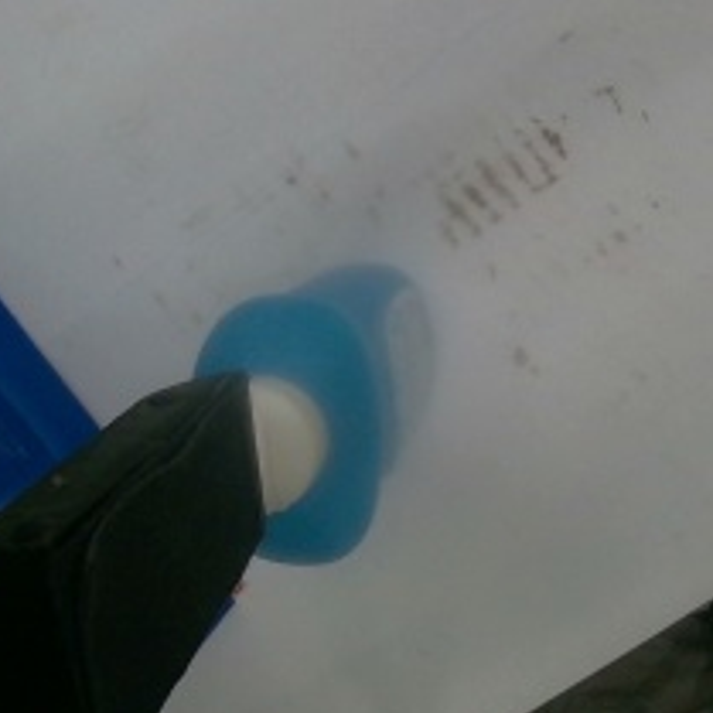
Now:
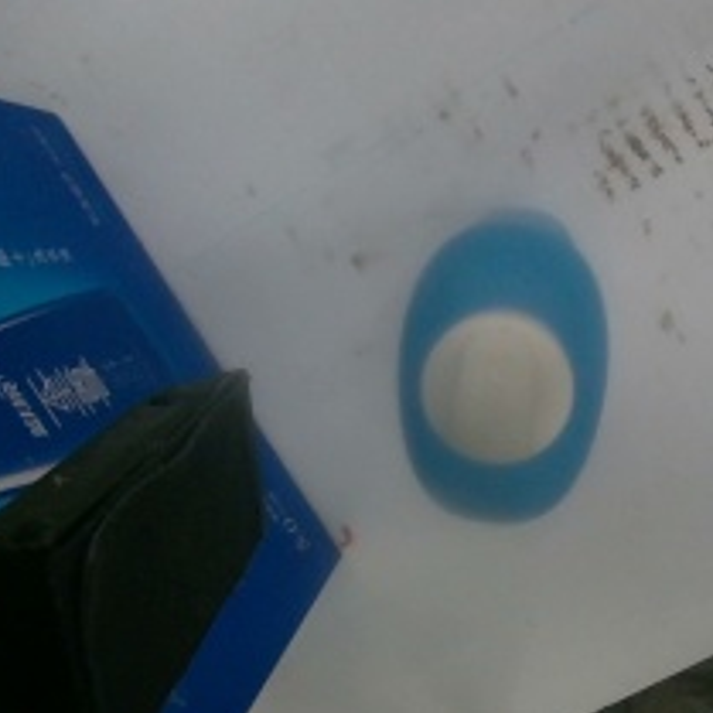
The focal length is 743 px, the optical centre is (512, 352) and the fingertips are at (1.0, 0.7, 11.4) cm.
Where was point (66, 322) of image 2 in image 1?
out of view
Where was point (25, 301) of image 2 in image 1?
out of view
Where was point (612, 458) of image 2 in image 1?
[483, 488]
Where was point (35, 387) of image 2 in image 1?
out of view
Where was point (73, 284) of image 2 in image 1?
out of view
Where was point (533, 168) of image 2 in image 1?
[380, 223]
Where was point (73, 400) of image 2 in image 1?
out of view
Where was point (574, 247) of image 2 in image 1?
[425, 293]
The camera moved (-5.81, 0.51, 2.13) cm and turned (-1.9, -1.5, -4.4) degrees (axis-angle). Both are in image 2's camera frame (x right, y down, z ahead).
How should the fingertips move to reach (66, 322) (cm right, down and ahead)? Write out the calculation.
In image 1: out of view, so can't triangulate
Estimated depth ~ 26.4 cm
Right of the camera ~ -16.0 cm
Down from the camera ~ -1.1 cm
From the fingertips = (right, down, depth) - fingertips = (-16.0, -1.1, 26.4) - (1.0, 0.7, 11.4) = (-17.0, -1.8, 15.0) cm
Between the fingers? no
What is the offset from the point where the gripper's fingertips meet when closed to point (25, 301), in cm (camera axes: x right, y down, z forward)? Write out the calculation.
In image 1: out of view, so can't triangulate
Estimated depth ~ 25.0 cm
Right of the camera = (x - centre x) * depth / focal length = (25 - 512) * 25.0 / 743 = -16.4 cm
Down from the camera = (y - centre y) * depth / focal length = (301 - 352) * 25.0 / 743 = -1.7 cm
From the fingertips = (right, down, depth) - fingertips = (-16.4, -1.7, 25.0) - (1.0, 0.7, 11.4) = (-17.4, -2.4, 13.6) cm
Between the fingers? no
